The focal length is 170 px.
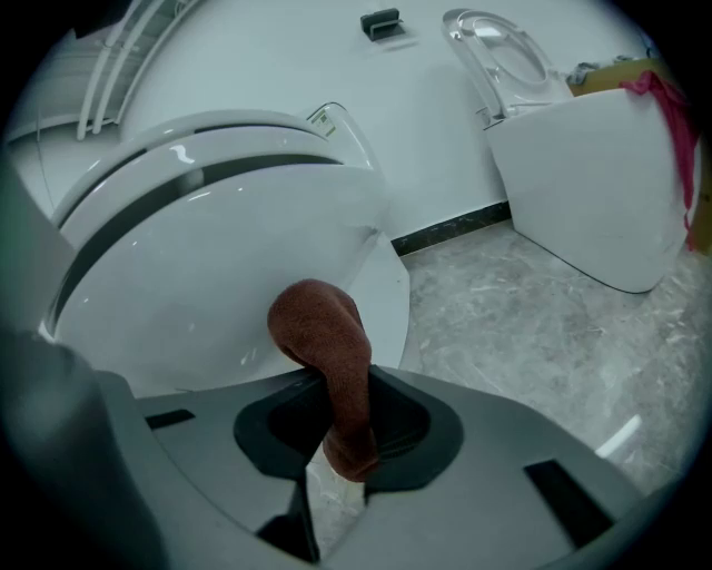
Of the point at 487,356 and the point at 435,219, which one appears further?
the point at 435,219

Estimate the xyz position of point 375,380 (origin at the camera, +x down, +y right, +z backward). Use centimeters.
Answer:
(5.4, 1.1, -8.3)

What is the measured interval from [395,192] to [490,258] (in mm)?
492

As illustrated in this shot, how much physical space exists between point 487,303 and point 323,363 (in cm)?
46.8

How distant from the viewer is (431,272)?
2.022 feet

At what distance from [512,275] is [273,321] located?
23.87 inches

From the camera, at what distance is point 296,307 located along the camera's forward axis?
0.098m

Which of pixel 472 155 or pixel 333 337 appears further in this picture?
pixel 472 155

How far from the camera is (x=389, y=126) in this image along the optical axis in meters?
0.576

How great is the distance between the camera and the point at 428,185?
0.681 m

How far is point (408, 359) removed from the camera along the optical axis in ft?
1.188

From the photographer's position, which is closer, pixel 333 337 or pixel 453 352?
pixel 333 337

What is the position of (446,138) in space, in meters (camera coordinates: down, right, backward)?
(-0.627, 0.405, -0.561)

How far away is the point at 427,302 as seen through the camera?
1.615 ft

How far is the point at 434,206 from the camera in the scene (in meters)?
0.722

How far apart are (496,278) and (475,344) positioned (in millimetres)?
250

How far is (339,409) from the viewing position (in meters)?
0.083

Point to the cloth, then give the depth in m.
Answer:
(323, 334), 0.095 m
